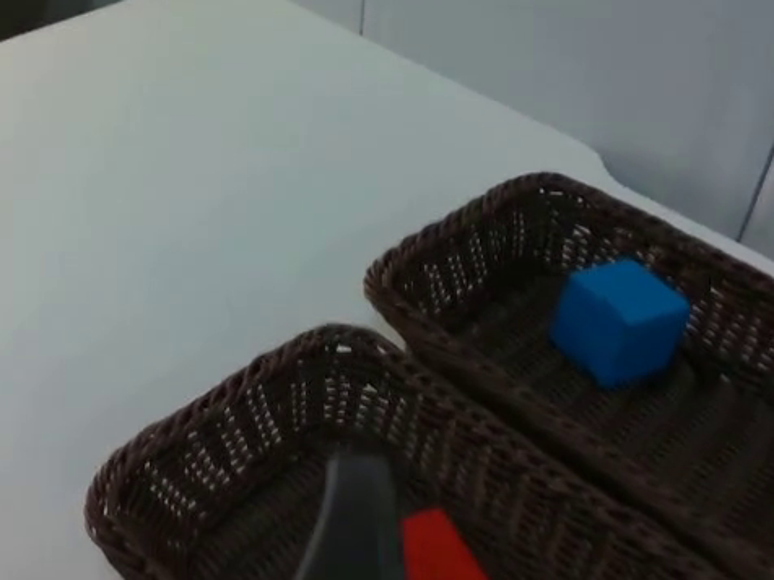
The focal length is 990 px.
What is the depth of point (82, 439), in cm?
56.9
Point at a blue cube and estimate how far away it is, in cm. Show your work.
Location: (618, 324)
Endpoints: (566, 284), (669, 361)
Size in the image = √((669 - 566)² + (361 - 284)²) = 129 px
True size ≈ 7.5 cm
Depth = focal length · true size / size in the image = 990 · 7.5 / 129 = 57.6 cm
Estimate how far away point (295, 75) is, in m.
0.91
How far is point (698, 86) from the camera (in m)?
0.73
